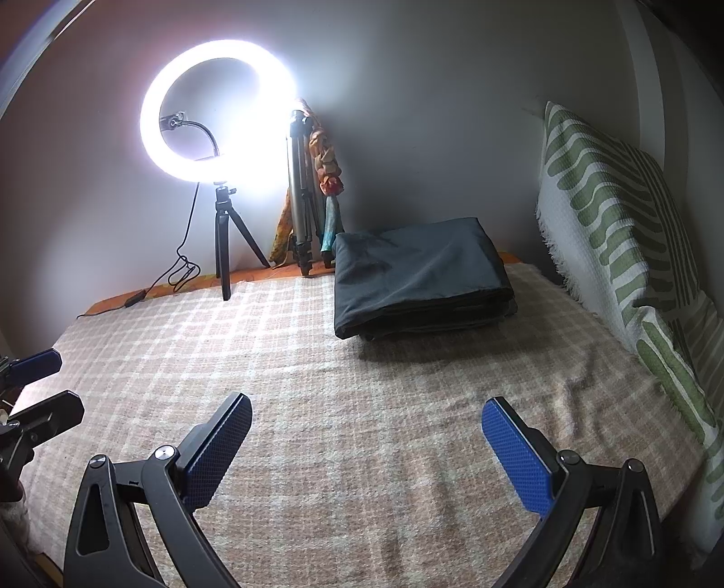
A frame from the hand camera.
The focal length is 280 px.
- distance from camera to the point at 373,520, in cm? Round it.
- The camera is 17 cm from the point at 373,520.
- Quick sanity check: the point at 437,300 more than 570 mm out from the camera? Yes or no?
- no
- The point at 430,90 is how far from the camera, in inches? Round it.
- It's roughly 15 in from the lens.
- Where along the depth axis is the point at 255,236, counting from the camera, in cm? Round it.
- 52 cm or so.
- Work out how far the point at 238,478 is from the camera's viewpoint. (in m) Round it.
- The depth is 0.20 m.
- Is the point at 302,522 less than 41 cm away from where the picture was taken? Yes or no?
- yes
